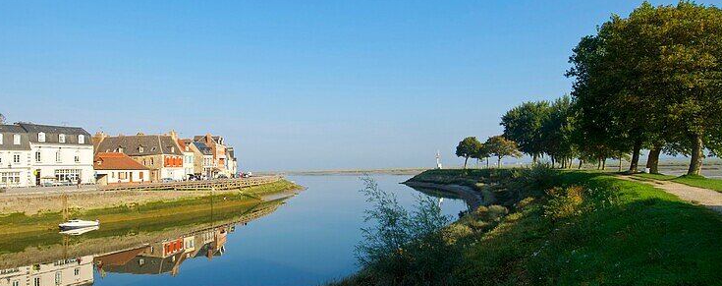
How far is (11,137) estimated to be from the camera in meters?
55.2

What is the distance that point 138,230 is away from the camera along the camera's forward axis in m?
43.0

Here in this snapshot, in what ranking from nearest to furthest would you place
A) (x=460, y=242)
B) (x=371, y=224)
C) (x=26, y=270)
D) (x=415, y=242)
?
(x=415, y=242) → (x=460, y=242) → (x=26, y=270) → (x=371, y=224)

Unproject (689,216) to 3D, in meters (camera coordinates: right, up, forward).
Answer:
(9.05, -2.06, 15.00)

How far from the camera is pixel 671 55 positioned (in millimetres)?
29779

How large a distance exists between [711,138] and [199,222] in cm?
4146

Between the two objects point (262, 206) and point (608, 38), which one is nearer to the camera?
point (608, 38)

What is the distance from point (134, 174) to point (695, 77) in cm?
6802

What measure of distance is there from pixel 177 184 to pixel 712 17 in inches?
2078

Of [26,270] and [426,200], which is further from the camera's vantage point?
[26,270]

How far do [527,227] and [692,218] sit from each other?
8405 mm

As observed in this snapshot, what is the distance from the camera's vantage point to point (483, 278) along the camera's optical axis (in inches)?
618

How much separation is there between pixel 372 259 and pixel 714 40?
26.1 meters

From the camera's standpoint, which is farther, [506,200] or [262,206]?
[262,206]

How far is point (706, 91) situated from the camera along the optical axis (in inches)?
1212

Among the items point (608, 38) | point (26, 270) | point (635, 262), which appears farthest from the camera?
point (608, 38)

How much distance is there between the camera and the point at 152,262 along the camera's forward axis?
101 ft

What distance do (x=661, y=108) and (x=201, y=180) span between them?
61.0 metres

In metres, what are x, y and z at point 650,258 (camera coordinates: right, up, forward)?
(6.03, -2.44, 11.24)

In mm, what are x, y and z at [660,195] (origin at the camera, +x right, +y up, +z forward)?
(12087, -2133, 21847)

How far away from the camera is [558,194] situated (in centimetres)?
2825

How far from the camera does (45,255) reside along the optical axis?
3179 cm

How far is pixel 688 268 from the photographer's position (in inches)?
391
